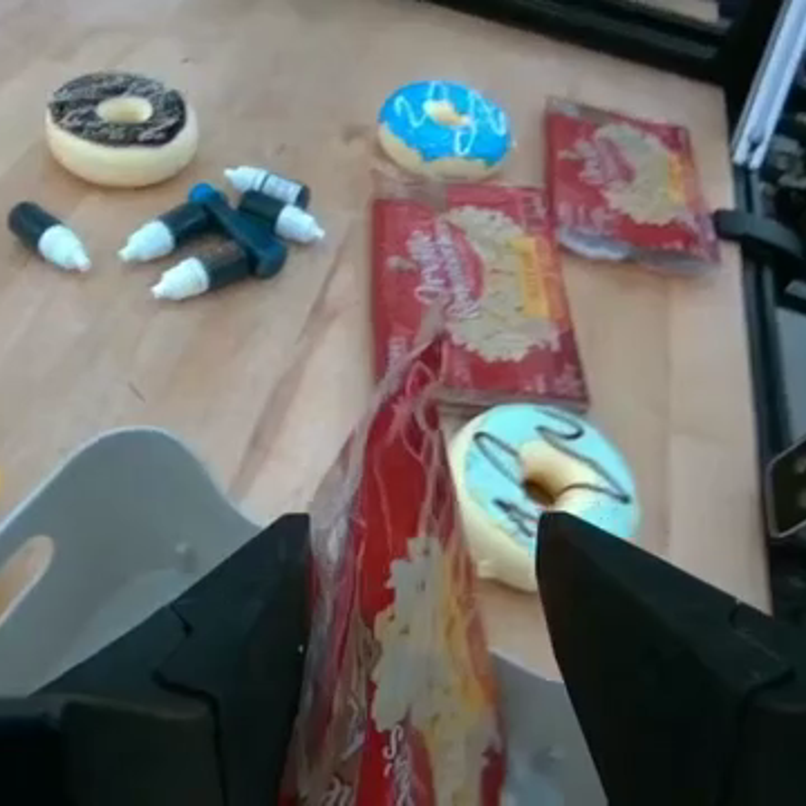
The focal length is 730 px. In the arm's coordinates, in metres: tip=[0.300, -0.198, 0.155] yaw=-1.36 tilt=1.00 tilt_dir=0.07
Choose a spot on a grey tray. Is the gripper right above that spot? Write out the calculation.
Grey tray: at (59, 569)
Where the gripper would land: (422, 537)
Gap right in the picture ≈ -0.076 m
Gap up in the picture ≈ 0.044 m (measured in the arm's xy plane; from this camera angle, the point appears below the landing spot)
Picture right, in the arm's axes = (cos(yaw), sin(yaw)) = (cos(-1.36), sin(-1.36)) = (0.209, -0.978)
Picture up, in the arm's axes = (-sin(yaw), cos(yaw)) = (0.978, 0.209)
Move = gap right * picture right + gap up * picture up = -0.076 * (0.209, -0.978) + 0.044 * (0.978, 0.209) = (0.027, 0.084) m
Goal = tip + move = (0.300, -0.198) + (0.027, 0.084) = (0.327, -0.114) m
Distance to move = sqrt(0.027^2 + 0.084^2) = 0.088 m
Lined up (within 0.02 m)? 0.088 >= 0.02, so no
